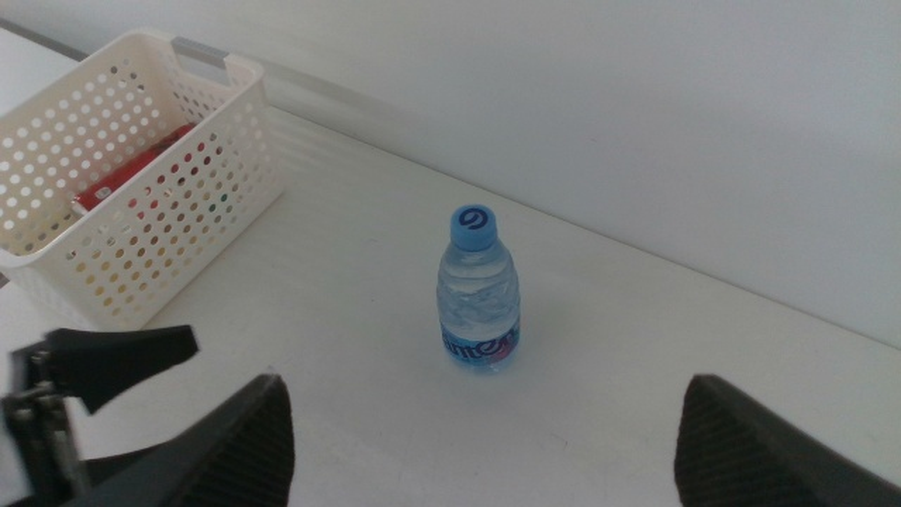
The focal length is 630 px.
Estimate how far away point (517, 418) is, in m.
0.508
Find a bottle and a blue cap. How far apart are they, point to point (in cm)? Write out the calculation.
Bottle: pixel (476, 272), depth ≈ 45.0 cm
Blue cap: pixel (473, 224), depth ≈ 43.0 cm
Gap across the image ≈ 3.3 cm
Depth gap = 45.0 − 43.0 = 2.0 cm
Total distance = √(gap across the image² + depth gap²) = √(3.3² + 2.0²) = 3.9 cm
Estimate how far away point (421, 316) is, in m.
0.577
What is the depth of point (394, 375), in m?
0.539
